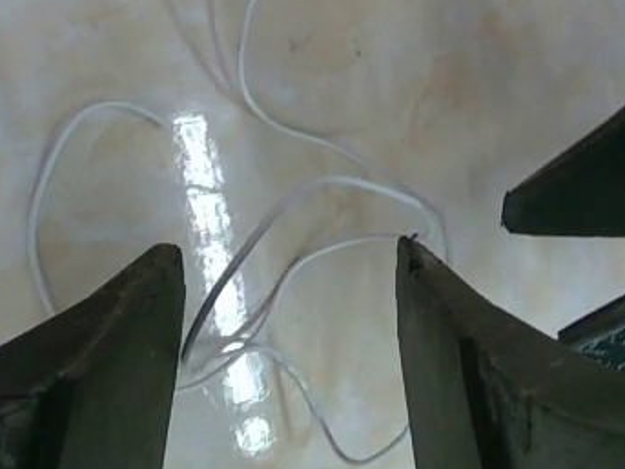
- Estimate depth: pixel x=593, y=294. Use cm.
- Approx. 28.4 centimeters
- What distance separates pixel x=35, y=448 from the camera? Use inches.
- Approx. 2.5 inches
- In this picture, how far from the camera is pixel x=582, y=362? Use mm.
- Approx. 93 millimeters
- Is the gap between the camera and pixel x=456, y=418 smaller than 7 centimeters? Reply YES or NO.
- NO
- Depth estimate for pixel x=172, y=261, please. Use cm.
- Approx. 13.2 centimeters
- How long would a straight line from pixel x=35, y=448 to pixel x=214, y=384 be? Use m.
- Approx. 0.141 meters
